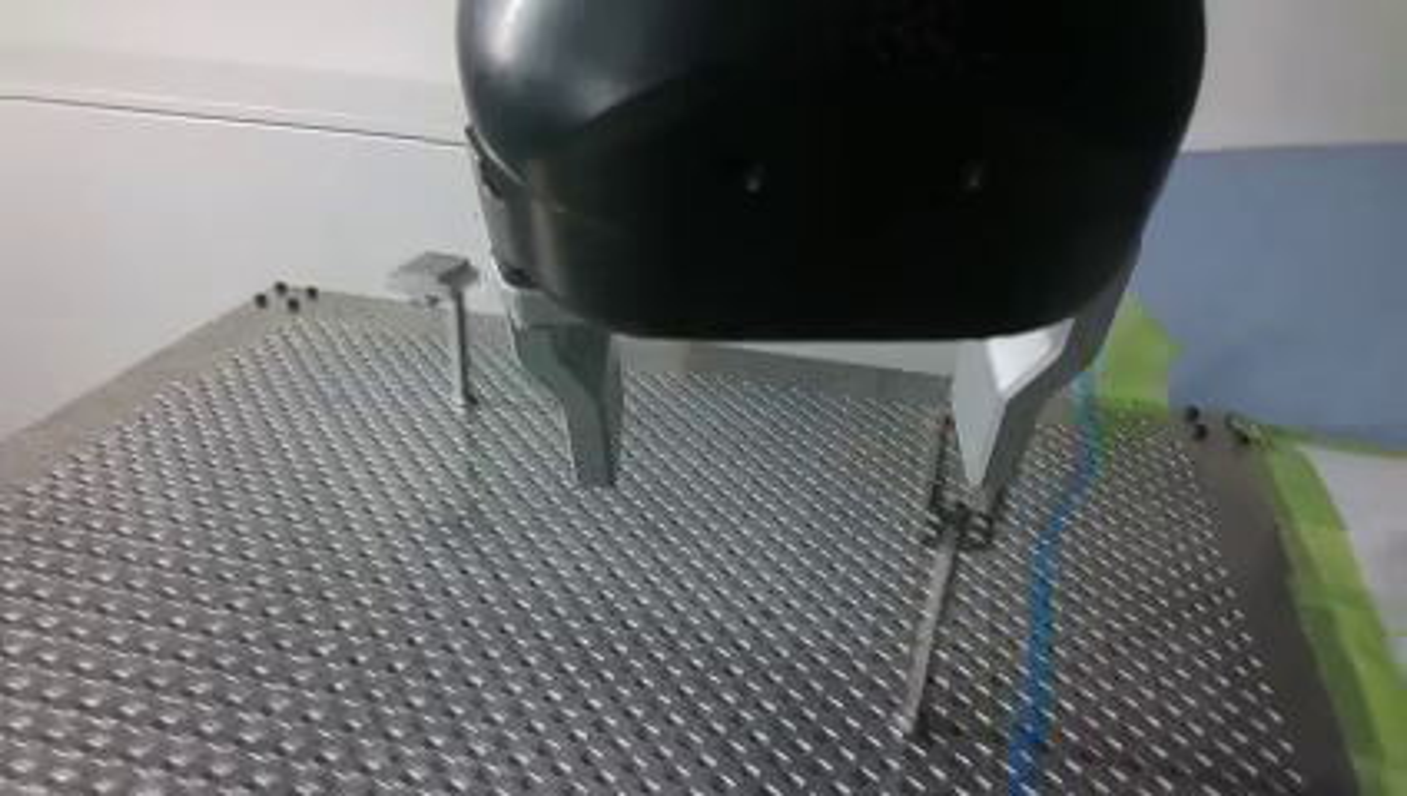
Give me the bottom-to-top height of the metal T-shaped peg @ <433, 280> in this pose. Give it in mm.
109

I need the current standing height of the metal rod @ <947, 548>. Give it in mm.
115

